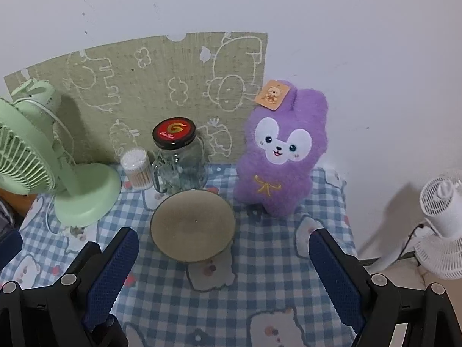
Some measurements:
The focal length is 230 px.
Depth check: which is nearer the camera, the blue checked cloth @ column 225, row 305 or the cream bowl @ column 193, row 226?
the blue checked cloth

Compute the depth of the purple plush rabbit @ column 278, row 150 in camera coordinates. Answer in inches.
13.5in

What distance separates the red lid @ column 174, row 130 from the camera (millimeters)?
365mm

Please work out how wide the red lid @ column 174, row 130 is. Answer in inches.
2.8in

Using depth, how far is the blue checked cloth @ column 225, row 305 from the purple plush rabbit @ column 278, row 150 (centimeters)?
24.5cm

